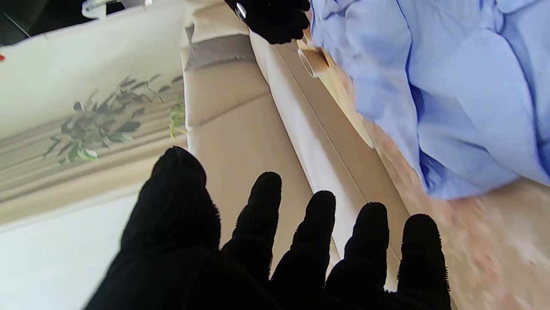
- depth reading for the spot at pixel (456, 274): 295 millimeters
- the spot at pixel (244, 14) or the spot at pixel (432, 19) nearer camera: the spot at pixel (432, 19)
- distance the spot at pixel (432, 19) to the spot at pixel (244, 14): 211 millimeters
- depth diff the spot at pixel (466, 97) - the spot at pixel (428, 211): -129 millimeters
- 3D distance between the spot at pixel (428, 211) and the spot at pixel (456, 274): 82 millimeters
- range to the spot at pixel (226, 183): 459 millimeters
